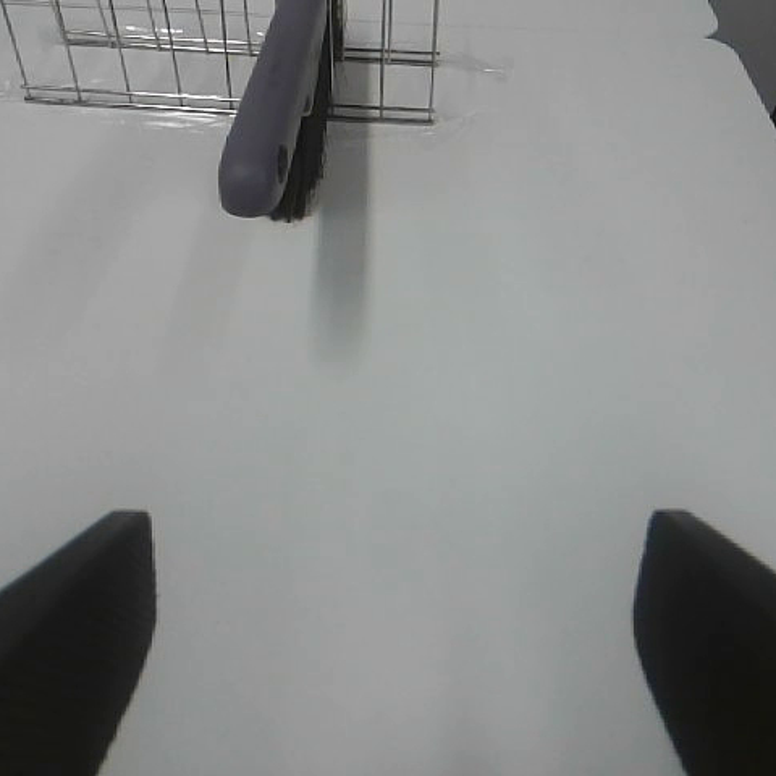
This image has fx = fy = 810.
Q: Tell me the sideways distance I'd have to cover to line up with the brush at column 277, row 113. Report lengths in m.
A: left: 0.050
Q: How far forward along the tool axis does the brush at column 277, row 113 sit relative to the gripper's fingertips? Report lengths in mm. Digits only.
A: 292
